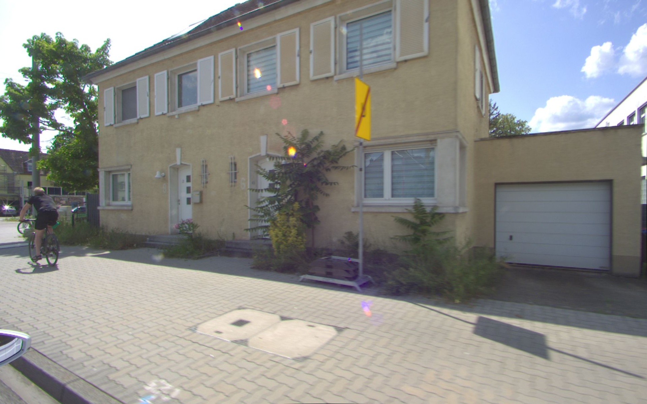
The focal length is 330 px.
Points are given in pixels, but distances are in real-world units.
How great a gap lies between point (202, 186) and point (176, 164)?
1.46 meters

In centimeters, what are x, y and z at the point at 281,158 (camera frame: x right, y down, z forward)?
(-104, -119, 819)

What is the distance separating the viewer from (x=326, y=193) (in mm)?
7854

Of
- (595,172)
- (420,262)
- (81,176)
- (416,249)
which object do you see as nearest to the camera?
(420,262)

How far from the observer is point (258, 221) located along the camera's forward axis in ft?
30.4

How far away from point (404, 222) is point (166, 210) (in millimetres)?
7957

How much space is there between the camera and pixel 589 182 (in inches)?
309

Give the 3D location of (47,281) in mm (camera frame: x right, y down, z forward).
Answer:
(-4946, 1269, 5914)

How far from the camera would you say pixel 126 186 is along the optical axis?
12340 mm

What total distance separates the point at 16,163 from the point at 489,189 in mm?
68130

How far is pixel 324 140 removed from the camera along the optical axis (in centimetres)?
785

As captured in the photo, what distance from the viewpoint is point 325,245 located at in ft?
25.9

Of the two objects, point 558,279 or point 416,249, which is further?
point 558,279

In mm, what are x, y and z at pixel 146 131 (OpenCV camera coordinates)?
(-6090, -2543, 11375)

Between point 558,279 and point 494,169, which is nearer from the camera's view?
point 558,279

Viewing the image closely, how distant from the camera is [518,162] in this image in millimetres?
8520

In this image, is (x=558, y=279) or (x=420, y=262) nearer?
(x=420, y=262)

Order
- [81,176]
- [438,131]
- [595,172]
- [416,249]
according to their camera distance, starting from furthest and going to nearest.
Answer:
1. [81,176]
2. [595,172]
3. [438,131]
4. [416,249]

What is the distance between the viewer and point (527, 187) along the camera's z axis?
28.5 ft

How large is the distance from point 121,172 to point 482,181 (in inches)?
496

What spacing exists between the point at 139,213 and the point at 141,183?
102cm

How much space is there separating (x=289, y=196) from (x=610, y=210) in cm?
758

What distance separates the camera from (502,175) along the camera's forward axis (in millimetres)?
8696
